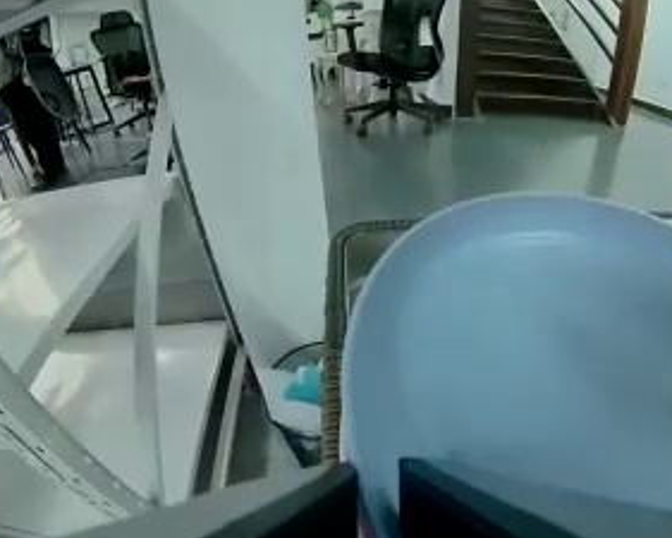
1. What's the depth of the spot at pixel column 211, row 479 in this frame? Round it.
Approx. 67 cm
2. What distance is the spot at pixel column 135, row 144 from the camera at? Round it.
Approx. 249 cm
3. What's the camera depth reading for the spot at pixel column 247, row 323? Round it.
Approx. 76 cm
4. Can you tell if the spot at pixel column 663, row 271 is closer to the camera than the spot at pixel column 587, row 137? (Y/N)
Y
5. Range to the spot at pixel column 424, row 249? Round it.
Approx. 14 cm
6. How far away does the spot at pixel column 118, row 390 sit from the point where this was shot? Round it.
Approx. 80 cm
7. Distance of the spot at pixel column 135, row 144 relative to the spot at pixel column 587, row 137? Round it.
Approx. 315 cm
